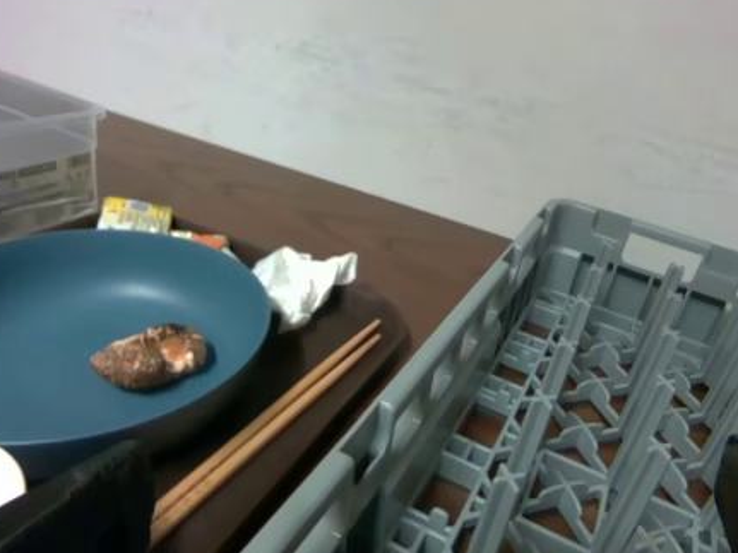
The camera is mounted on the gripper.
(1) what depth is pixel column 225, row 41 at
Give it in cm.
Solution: From the viewpoint of this photo, pixel column 225, row 41 is 69.5 centimetres away.
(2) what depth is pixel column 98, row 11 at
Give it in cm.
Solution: From the viewpoint of this photo, pixel column 98, row 11 is 76.5 centimetres away.
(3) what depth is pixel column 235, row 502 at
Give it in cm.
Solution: From the viewpoint of this photo, pixel column 235, row 502 is 28.4 centimetres away.
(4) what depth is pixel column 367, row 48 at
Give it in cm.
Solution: From the viewpoint of this photo, pixel column 367, row 48 is 61.5 centimetres away.
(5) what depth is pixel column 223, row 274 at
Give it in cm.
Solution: From the viewpoint of this photo, pixel column 223, row 274 is 39.8 centimetres away.
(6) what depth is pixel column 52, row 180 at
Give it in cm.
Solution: From the viewpoint of this photo, pixel column 52, row 180 is 48.1 centimetres away.
